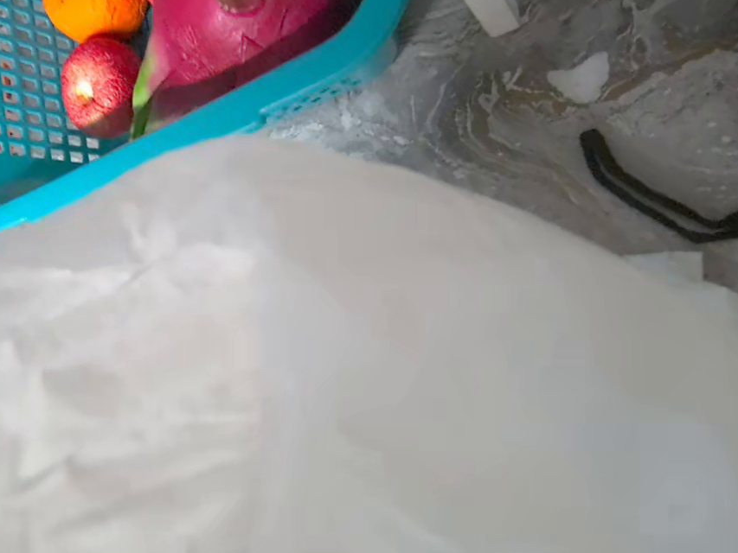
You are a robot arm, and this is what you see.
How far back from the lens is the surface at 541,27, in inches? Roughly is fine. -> 11 in
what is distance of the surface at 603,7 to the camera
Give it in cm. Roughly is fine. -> 28 cm
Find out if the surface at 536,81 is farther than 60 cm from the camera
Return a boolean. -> false
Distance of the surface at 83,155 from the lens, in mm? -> 343 mm
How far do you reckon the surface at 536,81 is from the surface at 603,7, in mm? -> 33 mm
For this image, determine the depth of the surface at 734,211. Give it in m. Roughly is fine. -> 0.26 m
